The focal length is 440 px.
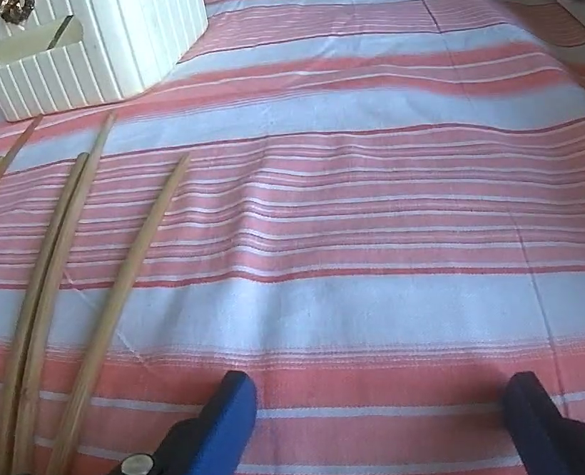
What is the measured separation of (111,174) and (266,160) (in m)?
0.081

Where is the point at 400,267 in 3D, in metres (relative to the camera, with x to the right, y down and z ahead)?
(0.036, 0.010, 0.142)

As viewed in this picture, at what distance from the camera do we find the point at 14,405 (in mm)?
128

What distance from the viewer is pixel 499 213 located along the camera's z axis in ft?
0.492

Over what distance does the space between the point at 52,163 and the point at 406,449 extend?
9.08 inches

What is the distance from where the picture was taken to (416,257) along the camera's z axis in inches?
5.66

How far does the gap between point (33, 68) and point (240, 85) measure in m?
0.153

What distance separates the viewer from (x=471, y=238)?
14.5 centimetres

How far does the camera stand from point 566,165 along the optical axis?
159 millimetres

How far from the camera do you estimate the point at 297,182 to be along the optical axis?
178 millimetres

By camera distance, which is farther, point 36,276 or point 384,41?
point 384,41

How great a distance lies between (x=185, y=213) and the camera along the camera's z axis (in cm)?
17.7

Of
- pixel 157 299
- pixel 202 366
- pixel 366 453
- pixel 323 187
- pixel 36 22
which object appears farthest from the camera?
pixel 36 22

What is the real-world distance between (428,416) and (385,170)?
4.00 inches

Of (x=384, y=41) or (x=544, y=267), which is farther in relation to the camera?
(x=384, y=41)

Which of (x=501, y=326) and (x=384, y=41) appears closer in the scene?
(x=501, y=326)

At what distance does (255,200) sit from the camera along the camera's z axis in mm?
175

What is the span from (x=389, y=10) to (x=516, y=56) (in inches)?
4.58

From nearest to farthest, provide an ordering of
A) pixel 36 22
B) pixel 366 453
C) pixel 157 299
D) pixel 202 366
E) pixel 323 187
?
pixel 366 453
pixel 202 366
pixel 157 299
pixel 323 187
pixel 36 22

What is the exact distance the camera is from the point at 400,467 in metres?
0.100

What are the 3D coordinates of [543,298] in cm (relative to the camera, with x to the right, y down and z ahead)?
(8.0, 1.9, 12.3)

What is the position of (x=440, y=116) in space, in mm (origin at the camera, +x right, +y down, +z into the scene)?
(68, -58, 193)

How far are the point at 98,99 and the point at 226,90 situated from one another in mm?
94
